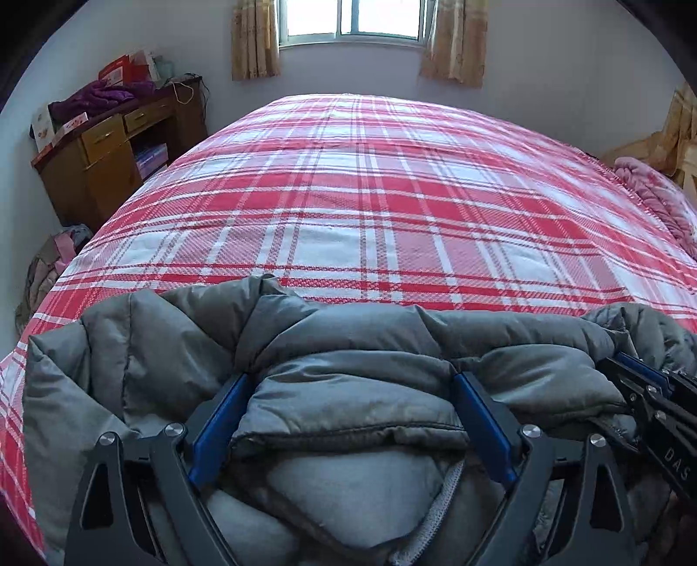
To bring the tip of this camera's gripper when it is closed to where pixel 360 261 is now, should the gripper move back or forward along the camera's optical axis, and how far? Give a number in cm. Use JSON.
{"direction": "forward", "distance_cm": 3.8}

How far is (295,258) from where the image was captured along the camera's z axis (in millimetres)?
169

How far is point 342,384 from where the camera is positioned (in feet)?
0.292

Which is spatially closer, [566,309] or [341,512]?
[341,512]

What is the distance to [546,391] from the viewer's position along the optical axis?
87 mm

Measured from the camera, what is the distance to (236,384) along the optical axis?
0.314 ft

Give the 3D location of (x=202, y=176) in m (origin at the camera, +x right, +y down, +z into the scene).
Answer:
(-0.185, -0.153, 0.270)

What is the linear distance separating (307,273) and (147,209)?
0.229 m

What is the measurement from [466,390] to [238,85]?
2063mm

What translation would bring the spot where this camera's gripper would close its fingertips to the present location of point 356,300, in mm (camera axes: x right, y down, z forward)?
(3, -35, 18)

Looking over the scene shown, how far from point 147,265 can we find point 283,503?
0.628ft

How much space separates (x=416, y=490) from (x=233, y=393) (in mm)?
75

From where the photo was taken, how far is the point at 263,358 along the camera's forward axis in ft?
0.333

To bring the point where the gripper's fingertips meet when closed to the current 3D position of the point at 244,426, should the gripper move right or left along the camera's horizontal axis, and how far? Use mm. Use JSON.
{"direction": "left", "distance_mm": 37}

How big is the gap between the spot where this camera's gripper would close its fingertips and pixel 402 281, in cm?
6.2

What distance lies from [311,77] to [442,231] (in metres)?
1.767

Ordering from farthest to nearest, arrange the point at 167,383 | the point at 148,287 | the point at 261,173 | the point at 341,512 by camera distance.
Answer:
the point at 261,173, the point at 148,287, the point at 167,383, the point at 341,512

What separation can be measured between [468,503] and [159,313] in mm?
152

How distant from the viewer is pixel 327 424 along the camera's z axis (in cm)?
7.8

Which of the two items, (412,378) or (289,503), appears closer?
(289,503)

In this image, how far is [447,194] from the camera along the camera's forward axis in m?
0.240

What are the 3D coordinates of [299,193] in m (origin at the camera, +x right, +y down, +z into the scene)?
(-0.048, -0.096, 0.227)

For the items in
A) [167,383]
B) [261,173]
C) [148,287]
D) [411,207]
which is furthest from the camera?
[261,173]

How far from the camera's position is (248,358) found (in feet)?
0.344

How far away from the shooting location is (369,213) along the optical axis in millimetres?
206

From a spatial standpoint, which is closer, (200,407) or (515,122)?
(200,407)

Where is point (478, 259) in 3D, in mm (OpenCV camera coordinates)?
(91, -29, 177)
